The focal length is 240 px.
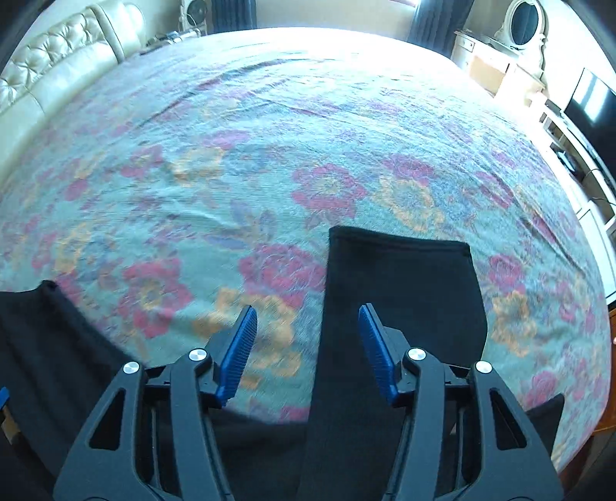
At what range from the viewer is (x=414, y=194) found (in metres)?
0.241

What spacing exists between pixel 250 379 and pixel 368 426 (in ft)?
0.290

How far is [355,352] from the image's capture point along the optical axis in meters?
0.153

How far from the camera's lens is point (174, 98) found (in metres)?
0.358

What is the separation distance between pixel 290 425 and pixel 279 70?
0.602 m

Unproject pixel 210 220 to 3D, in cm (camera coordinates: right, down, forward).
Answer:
(-9.3, -2.8, 21.0)

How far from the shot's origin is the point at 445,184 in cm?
25.4

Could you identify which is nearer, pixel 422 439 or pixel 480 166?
pixel 422 439

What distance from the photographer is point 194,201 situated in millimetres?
221

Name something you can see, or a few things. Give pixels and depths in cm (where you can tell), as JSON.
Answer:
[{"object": "dark screen", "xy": [593, 108]}, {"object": "oval mirror", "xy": [525, 19]}, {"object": "cream tufted headboard", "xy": [57, 58]}, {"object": "bedspread", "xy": [269, 135], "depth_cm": 28.0}]

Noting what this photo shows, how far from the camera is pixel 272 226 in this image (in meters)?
0.210

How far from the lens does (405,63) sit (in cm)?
55.9

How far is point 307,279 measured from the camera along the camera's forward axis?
0.187 meters

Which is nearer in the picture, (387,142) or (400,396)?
(400,396)

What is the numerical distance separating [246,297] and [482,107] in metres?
0.752

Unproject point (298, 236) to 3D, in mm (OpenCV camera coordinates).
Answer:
(-10, -12, 206)

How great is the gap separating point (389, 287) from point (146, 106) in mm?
561
